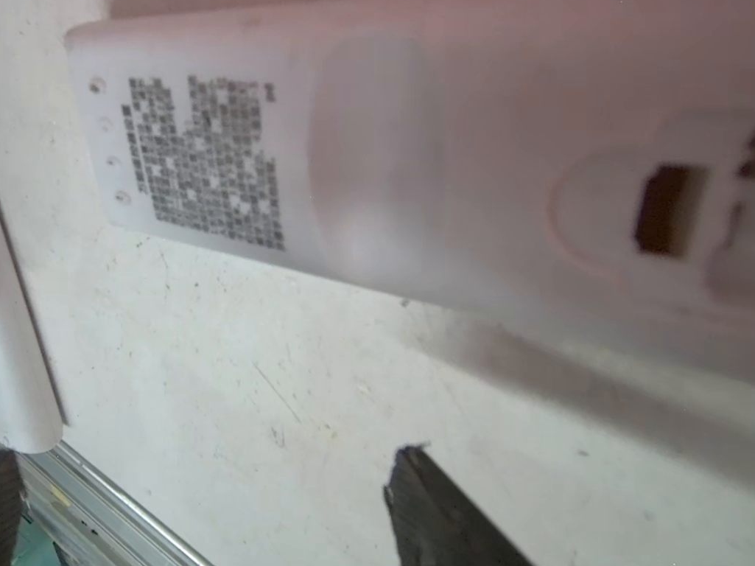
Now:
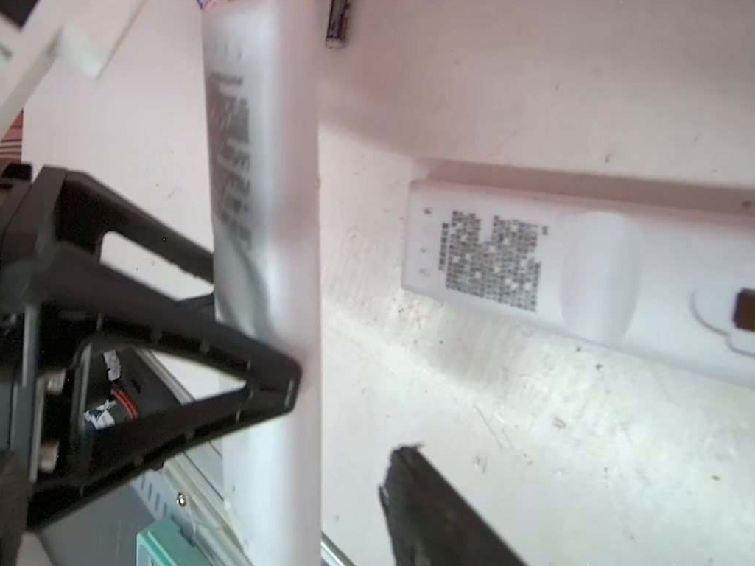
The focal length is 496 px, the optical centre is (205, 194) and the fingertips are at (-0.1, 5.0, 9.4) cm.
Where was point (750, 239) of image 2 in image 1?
[663, 29]
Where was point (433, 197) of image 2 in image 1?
[97, 58]
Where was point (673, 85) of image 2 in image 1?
out of view
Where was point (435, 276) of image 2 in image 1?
[139, 203]
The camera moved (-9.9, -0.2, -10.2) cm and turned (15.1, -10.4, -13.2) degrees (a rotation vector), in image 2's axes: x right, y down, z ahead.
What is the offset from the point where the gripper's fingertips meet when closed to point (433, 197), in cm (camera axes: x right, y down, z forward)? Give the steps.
Same point in image 1: (97, 58)
Lens distortion: small
With the camera's turn undone = (97, 58) rotated by (-15.1, 10.4, 13.2) degrees = (208, 183)
Shift in x = 208 - 433 = -225 px
Pixels from centre = 208 - 205 = 3 px
Depth = (focal length * move right - pixels from centre * move ahead) / shift = (496 * (-9.9) - 3 * (-10.2)) / (-225) = (-4910.4 - (-30.6)) / (-225) = -4879.8 / (-225) = 21.7 cm
Right of the camera = (x - centre x) * depth / focal length = (433 - 205) * 21.7 / 496 = 10.0 cm
Down from the camera = (y - centre y) * depth / focal length = (197 - 194) * 21.7 / 496 = 0.1 cm
From the fingertips = (right, down, depth) - fingertips = (10.0, 0.1, 21.7) - (-0.1, 5.0, 9.4) = (10.1, -4.9, 12.3) cm
Between the fingers? no
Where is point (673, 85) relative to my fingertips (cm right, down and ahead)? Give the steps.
Same point in image 1: out of view, so can't triangulate
Estimated depth: about 16.9 cm
Right of the camera: about 16.0 cm
Down from the camera: about -3.5 cm
From the fingertips = (right, down, depth) - fingertips = (16.0, -3.5, 16.9) - (-0.1, 5.0, 9.4) = (16.1, -8.5, 7.5) cm
Between the fingers? no
